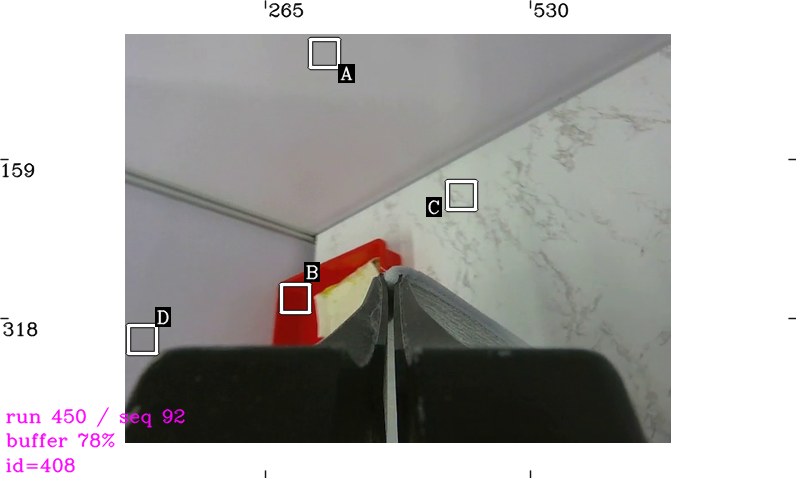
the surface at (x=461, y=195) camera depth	69 centimetres.
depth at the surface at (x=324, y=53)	51 centimetres.
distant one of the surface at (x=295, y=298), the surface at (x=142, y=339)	The surface at (x=295, y=298).
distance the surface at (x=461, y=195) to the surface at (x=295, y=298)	58 centimetres.
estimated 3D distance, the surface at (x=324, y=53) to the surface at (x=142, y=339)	69 centimetres.
